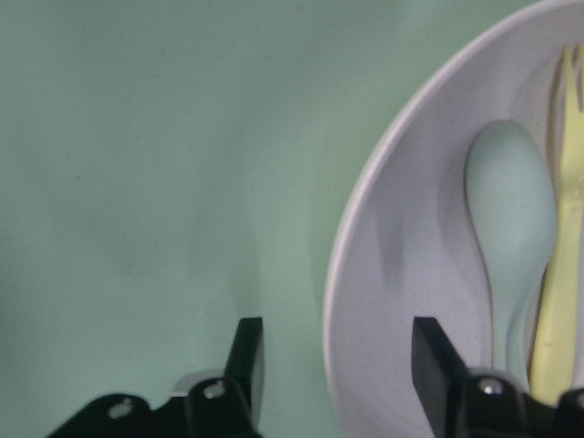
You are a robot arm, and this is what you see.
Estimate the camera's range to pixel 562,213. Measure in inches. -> approx. 7.6 inches
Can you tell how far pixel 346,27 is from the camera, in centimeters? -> approx. 15.0 centimeters
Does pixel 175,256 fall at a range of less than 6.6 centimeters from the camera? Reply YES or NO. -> NO
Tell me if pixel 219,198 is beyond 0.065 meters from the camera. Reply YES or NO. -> YES
